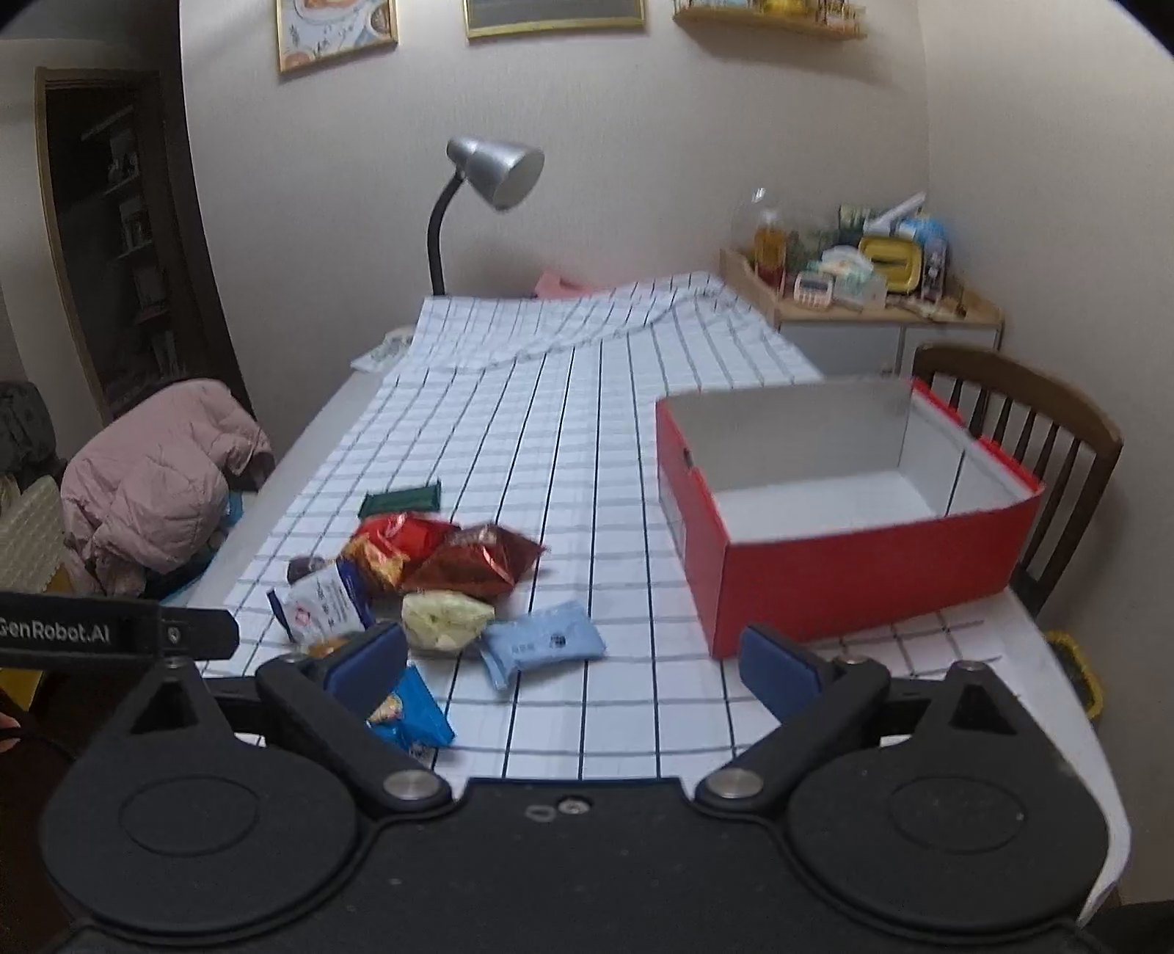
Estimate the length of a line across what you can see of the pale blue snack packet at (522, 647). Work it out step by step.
True size: about 8.3 cm
Opposite edges: (484, 661), (593, 624)
Apparent size = sqrt((593 - 484)^2 + (661 - 624)^2) = 115 px
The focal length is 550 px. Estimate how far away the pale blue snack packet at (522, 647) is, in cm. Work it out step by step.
Depth = focal length * true size / apparent size = 550 * 8.3 / 115 = 39.7 cm
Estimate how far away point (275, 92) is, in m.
0.868
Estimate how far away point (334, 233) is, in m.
1.093
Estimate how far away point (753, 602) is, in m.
0.334
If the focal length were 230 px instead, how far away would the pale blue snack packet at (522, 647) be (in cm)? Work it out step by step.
Depth = focal length * true size / apparent size = 230 * 8.3 / 115 = 16.6 cm
